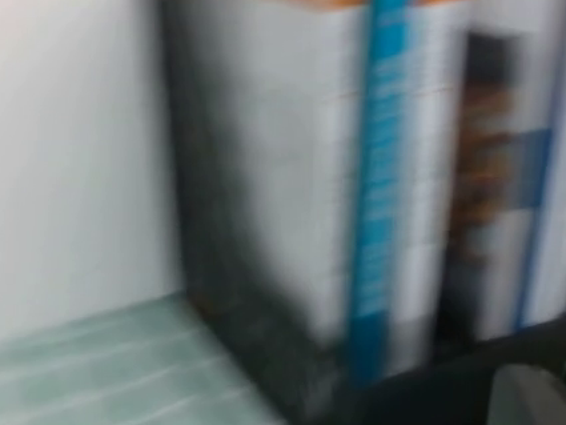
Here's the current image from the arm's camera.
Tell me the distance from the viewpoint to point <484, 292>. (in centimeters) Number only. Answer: 47.2
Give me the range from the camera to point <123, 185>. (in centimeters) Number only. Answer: 59.4
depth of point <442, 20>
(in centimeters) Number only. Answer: 39.5
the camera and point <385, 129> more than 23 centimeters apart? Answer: Yes.
